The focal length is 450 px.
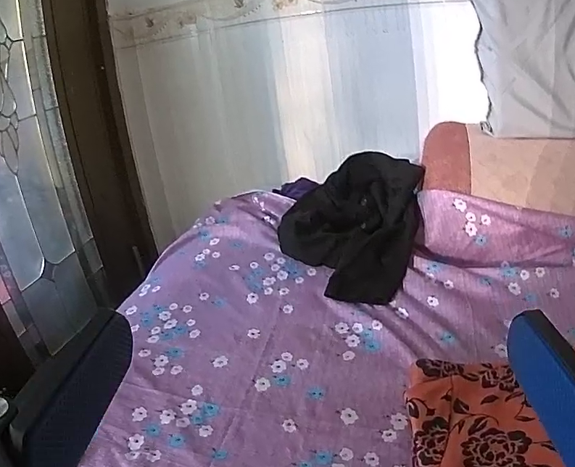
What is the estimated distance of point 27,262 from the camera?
37.43 inches

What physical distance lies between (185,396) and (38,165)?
0.715 meters

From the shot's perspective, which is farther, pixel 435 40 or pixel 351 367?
pixel 435 40

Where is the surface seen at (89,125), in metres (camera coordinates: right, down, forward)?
(-0.551, -0.283, 1.118)

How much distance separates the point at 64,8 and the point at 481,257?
3.851ft

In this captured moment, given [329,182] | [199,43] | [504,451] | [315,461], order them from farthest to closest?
1. [199,43]
2. [329,182]
3. [315,461]
4. [504,451]

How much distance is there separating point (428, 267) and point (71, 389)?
2.518 feet

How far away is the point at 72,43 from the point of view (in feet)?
3.315

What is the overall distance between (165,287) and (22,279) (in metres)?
0.402

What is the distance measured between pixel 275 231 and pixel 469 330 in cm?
47.7

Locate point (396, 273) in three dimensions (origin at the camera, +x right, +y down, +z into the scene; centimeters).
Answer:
(19.3, 7.4, 77.9)

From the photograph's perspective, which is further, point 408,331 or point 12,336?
point 12,336

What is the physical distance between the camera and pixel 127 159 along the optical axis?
1.257 metres

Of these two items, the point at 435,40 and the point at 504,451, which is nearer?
the point at 504,451

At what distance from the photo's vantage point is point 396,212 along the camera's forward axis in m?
0.873

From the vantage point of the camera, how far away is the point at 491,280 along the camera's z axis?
0.728 m

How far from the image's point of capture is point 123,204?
1.271 meters

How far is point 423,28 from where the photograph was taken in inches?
36.98

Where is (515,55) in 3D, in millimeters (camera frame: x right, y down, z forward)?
(485, -371, 803)

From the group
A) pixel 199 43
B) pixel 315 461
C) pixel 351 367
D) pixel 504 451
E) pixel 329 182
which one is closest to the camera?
pixel 504 451

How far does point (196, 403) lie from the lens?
582 millimetres

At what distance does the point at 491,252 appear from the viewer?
2.628 ft

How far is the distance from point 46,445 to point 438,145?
0.976m
